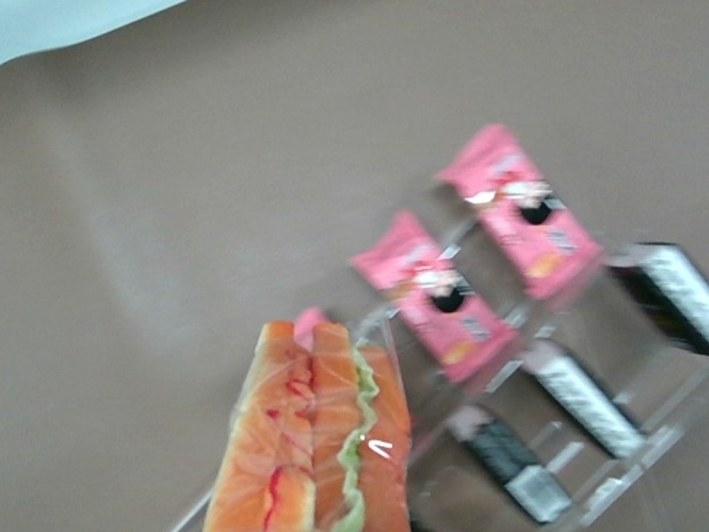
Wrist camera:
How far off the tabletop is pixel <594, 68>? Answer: 0.0 cm
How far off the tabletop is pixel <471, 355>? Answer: 6.2 cm
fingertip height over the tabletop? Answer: 32.3 cm
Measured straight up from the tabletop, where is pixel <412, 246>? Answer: 6.6 cm
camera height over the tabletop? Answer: 47.4 cm
